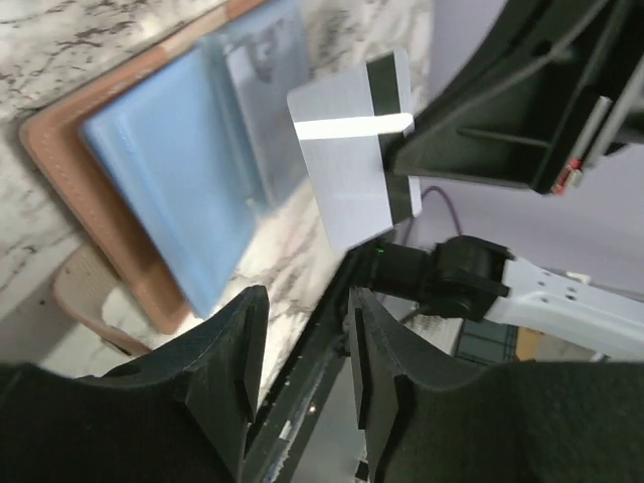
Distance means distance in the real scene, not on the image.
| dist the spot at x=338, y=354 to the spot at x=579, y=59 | 35 centimetres |
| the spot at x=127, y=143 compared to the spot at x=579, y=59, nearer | The spot at x=127, y=143 |
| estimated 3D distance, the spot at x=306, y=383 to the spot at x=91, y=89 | 32 centimetres |
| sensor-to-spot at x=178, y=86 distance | 14 centimetres |
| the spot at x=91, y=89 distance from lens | 12 centimetres |
